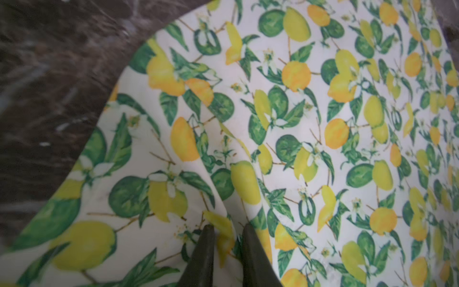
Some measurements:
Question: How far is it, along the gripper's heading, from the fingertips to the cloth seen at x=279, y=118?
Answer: 50mm

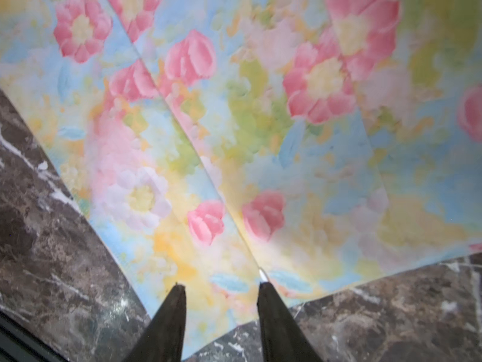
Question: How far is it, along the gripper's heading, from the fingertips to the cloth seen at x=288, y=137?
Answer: 66mm

